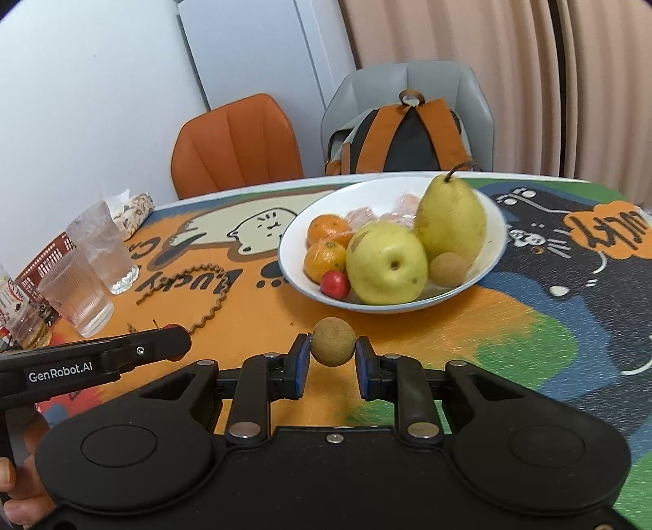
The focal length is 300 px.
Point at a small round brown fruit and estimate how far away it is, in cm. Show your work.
Location: (449, 269)
Edge pixels: (441, 287), (455, 253)
Apparent span = √((455 − 441)² + (287 − 253)²) = 37 px
Actual span ≈ 2.6 cm
Distance = focal length × actual span / apparent span = 300 × 2.6 / 37 = 21.1 cm
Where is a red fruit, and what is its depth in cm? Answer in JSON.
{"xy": [336, 285], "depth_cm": 23.0}
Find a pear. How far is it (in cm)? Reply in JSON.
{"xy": [451, 219], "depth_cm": 20.2}
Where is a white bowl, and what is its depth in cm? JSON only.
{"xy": [379, 194], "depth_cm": 34.2}
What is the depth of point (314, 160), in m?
1.099
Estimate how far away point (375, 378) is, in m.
0.095
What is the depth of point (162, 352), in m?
0.160
